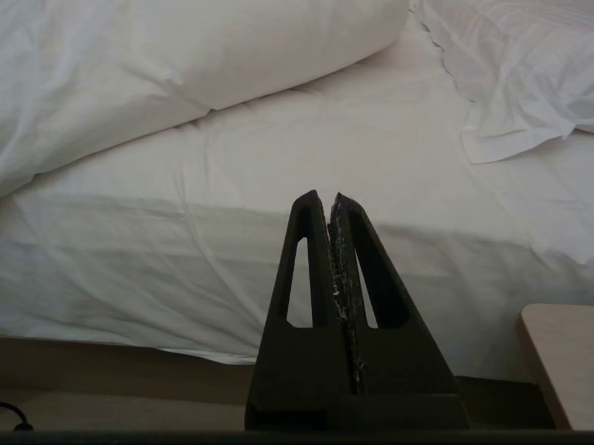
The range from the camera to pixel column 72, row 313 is 51.1 cm.
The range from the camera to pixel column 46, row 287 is 48.7 cm.
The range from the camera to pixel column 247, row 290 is 45.0 cm.
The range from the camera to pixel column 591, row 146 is 45.3 cm.
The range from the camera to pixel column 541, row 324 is 35.4 cm.
